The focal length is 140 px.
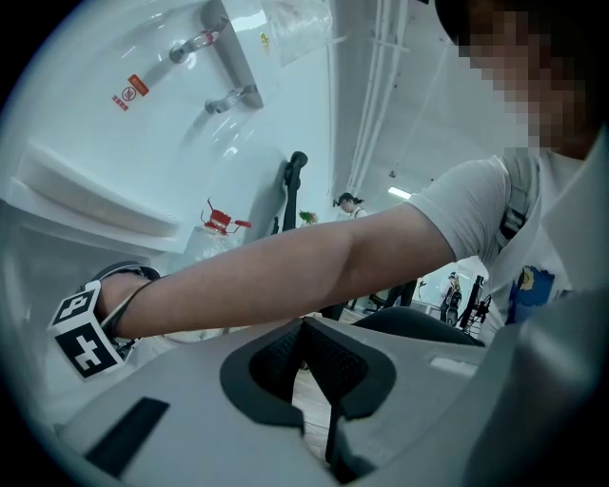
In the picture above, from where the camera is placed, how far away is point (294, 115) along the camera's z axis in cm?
82.4

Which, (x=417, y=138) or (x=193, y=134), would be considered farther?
(x=417, y=138)

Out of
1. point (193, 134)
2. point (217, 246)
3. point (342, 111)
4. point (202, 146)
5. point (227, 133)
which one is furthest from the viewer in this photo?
point (342, 111)

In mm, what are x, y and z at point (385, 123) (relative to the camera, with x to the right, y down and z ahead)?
(1436, -2086, 1851)

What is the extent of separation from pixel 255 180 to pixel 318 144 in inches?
44.76

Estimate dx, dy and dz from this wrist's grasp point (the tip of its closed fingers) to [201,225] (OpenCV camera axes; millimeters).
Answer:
(-299, -102, 248)

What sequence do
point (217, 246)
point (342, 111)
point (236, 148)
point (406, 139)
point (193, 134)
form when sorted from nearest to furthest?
point (193, 134), point (236, 148), point (217, 246), point (342, 111), point (406, 139)

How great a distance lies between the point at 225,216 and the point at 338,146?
257.2 cm

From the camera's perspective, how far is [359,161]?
259.4 centimetres

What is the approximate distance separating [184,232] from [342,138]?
284.1 cm

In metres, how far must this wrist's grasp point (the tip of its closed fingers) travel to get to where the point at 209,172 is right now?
0.278

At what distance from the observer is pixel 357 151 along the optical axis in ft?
7.774

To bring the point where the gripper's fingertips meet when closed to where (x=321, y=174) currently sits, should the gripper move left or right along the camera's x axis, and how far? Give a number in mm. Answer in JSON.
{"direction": "right", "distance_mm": 258}

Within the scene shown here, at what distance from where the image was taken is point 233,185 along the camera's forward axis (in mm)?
627

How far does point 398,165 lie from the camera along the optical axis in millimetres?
2551

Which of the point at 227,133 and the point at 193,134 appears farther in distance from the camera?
the point at 227,133

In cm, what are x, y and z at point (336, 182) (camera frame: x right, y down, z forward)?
(86.3, -158.6, 351.4)

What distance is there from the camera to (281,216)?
1.239 metres

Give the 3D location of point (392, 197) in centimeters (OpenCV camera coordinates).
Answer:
(243.7, -124.7, 345.0)

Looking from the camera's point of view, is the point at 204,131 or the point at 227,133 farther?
the point at 227,133

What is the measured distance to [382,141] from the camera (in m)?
2.197

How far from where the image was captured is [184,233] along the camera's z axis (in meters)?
0.207

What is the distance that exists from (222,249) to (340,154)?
301.2cm

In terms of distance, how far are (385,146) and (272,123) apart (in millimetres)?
2687

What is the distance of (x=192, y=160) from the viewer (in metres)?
0.185

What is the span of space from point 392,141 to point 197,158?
3216 millimetres
